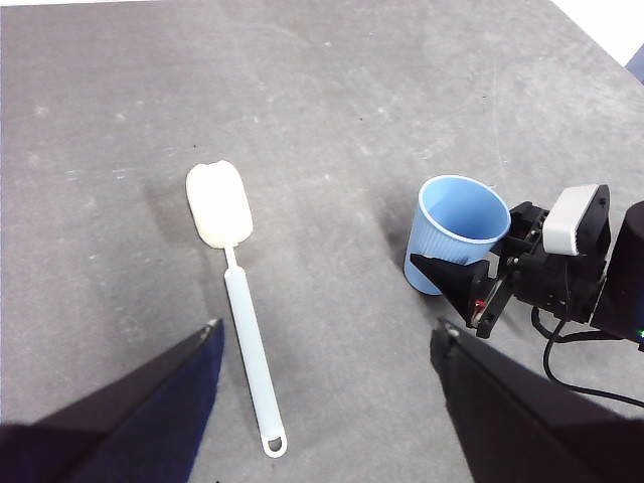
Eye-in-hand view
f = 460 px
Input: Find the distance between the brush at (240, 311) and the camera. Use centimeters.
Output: About 40.7 cm
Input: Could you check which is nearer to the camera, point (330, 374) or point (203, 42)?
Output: Point (330, 374)
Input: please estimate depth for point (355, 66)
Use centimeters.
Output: About 70.3 cm
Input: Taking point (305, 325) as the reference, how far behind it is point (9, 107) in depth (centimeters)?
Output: About 6.9 cm
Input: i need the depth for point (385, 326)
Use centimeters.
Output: About 45.8 cm
